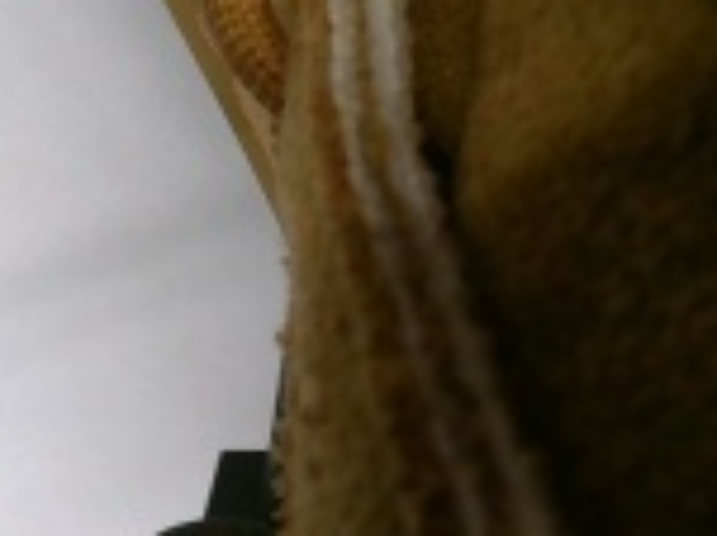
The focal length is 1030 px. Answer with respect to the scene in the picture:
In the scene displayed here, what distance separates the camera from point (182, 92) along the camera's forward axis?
172mm

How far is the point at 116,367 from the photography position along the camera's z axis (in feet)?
0.591

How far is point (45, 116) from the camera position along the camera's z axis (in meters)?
0.173

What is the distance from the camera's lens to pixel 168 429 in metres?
0.182

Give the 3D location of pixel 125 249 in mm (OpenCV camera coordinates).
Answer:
(-39, -3, 177)

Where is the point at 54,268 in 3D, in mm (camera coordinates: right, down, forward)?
(-52, 0, 177)

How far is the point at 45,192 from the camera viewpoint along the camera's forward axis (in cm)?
17.5

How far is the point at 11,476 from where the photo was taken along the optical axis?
184 mm

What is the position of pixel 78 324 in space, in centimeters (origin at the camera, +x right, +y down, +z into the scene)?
(-4.8, 1.0, 17.9)

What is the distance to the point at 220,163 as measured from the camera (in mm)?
174

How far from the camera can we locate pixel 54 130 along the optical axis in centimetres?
17.3

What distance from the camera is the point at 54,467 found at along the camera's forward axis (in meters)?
0.183
